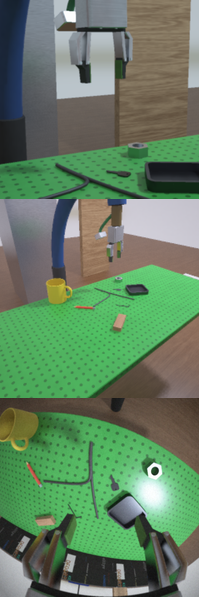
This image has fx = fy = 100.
Q1. How far is it from the pen at (x=33, y=474) over to the hex key at (x=73, y=512)?
A) 0.04 m
B) 0.17 m
C) 0.37 m
D) 0.08 m
A1. B

Q2. how far away is the hex key at (x=73, y=512) from the camera in this shot
A) 0.32 m
B) 0.69 m
C) 0.15 m
A2. A

Q3. Which sits further from the lens, the nut at (x=157, y=471) or the tray at (x=125, y=511)?
A) the nut
B) the tray
A3. B

Q4. Find the distance between the mug at (x=20, y=429) and the camera.
A) 0.15 m
B) 0.21 m
C) 0.10 m
A4. A

Q5. Distance of the block at (x=45, y=520) from the lens?
A) 0.50 m
B) 0.33 m
A5. B

Q6. What's the depth of pixel (x=113, y=482) in this frame?
A) 0.14 m
B) 0.26 m
A6. B

